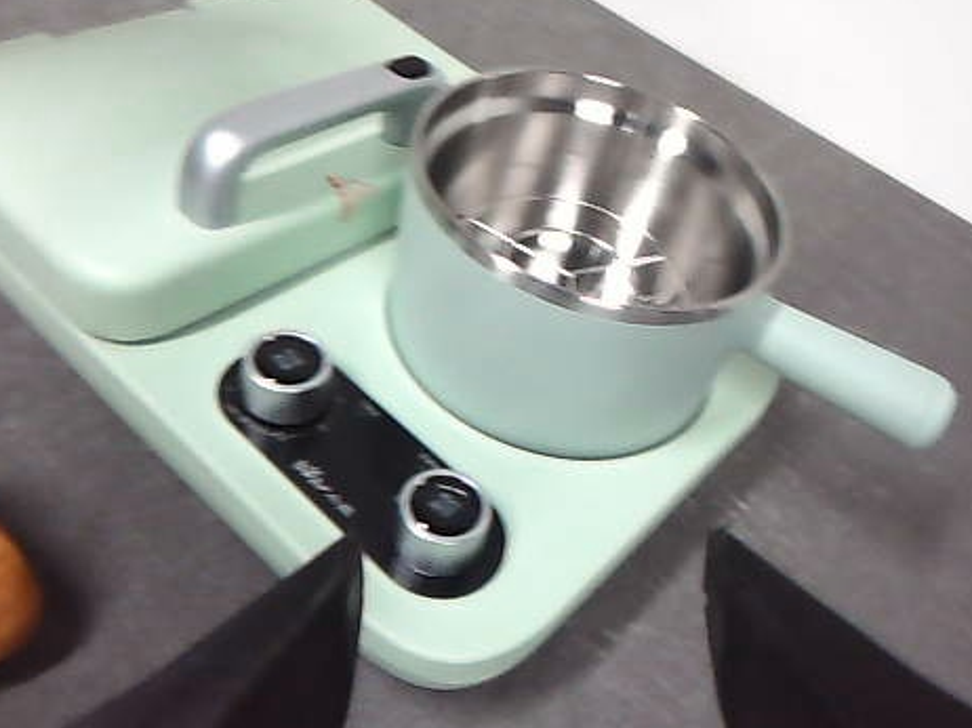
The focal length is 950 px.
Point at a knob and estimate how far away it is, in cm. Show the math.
Position in the image: (285, 371)
Opposite edges: (287, 331), (287, 423)
Apparent size = 423 - 331 = 92 px
Actual size ~ 3.7 cm
Distance from the camera = focal length * actual size / apparent size = 950 * 3.7 / 92 = 38.2 cm
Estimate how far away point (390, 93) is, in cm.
41.7
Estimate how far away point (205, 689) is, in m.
0.08
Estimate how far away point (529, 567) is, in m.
0.35
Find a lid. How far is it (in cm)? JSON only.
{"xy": [49, 139], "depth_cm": 39.8}
